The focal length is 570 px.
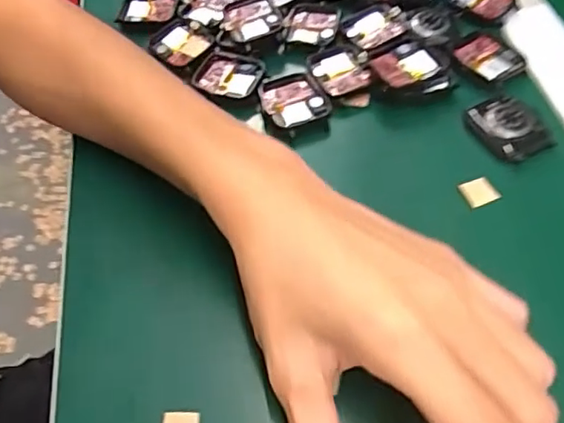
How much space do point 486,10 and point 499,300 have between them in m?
0.24

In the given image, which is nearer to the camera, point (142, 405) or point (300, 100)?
point (142, 405)

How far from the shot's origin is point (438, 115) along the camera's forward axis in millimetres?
360

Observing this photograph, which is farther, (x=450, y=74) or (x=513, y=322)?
(x=450, y=74)

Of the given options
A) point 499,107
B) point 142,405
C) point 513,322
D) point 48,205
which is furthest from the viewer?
point 48,205

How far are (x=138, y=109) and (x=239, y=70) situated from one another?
0.331ft

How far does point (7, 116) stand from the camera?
137.2 centimetres

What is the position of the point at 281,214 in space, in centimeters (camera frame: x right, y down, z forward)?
(0.0, 0.1, 26.2)

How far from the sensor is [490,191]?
0.32 meters

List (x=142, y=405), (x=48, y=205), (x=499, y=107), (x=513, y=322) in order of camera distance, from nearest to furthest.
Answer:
1. (x=513, y=322)
2. (x=142, y=405)
3. (x=499, y=107)
4. (x=48, y=205)

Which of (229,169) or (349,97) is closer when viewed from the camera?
(229,169)

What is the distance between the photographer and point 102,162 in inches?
13.33

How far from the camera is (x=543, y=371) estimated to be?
0.23m

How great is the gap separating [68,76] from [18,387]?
246 mm

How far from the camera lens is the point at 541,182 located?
0.33 metres

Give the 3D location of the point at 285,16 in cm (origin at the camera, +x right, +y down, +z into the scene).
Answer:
(0.2, -13.8, 39.8)

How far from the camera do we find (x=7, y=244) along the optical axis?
116.8cm

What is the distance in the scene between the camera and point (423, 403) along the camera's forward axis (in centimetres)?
21.1

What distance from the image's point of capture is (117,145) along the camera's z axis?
328 millimetres

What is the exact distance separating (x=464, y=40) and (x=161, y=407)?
11.52 inches

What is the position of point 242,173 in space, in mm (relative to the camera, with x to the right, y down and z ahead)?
(-19, -18, 272)

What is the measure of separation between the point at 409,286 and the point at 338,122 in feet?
0.56

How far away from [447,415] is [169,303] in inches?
5.68
